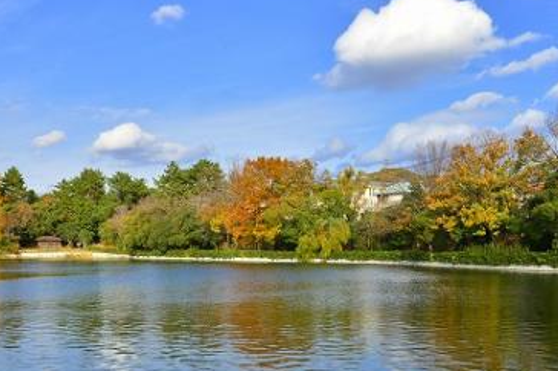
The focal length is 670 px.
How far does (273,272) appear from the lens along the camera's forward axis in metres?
43.9

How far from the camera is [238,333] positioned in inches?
624

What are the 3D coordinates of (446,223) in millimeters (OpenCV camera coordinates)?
(12452, 2847, 50688)

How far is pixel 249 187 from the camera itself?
64845 mm

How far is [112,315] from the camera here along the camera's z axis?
19435mm

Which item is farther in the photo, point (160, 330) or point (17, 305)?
point (17, 305)

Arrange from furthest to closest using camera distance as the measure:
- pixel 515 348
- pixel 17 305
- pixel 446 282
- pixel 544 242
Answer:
pixel 544 242 → pixel 446 282 → pixel 17 305 → pixel 515 348

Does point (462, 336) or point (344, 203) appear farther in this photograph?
point (344, 203)

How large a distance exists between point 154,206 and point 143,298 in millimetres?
54778

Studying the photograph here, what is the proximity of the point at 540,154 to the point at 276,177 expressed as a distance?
24490 millimetres

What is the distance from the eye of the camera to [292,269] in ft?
158

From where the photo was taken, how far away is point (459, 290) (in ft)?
92.4

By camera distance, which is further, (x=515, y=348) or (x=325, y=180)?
(x=325, y=180)

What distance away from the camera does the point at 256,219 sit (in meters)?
64.6

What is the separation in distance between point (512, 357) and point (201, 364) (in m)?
5.82

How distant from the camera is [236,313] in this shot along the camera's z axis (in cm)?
2011

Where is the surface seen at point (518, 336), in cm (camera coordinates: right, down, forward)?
(542, 343, 1534)

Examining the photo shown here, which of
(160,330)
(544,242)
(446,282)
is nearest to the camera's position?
(160,330)

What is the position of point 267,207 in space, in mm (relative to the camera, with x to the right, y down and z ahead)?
(-1145, 2182, 64896)

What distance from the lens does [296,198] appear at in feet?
205

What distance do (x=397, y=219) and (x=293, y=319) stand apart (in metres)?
39.0

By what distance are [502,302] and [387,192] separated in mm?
57673

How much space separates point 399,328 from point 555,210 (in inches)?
1151
